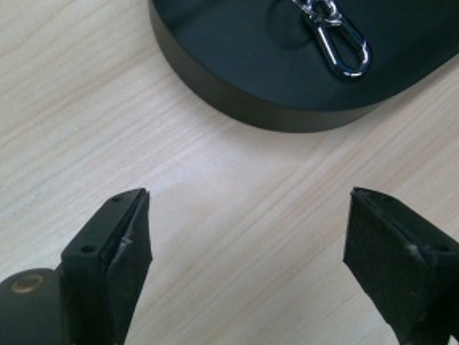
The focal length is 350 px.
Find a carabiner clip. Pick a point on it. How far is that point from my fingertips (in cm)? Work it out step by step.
Where the fingertips would meet: pixel (244, 214), depth ~ 11.4 cm
Carabiner clip: pixel (324, 18), depth ~ 18.6 cm
Forward = object depth - fingertip depth = 18.6 - 11.4 = 7.2 cm
Right of the fingertips ~ 4.9 cm
Down from the fingertips ~ -10.0 cm
Distance = sqrt(forward**2 + right**2 + down**2) = sqrt(7.2**2 + 4.9**2 + (-10.0)**2) = 13.3 cm
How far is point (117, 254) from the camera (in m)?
0.077
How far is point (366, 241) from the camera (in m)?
0.091
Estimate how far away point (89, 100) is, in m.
0.170
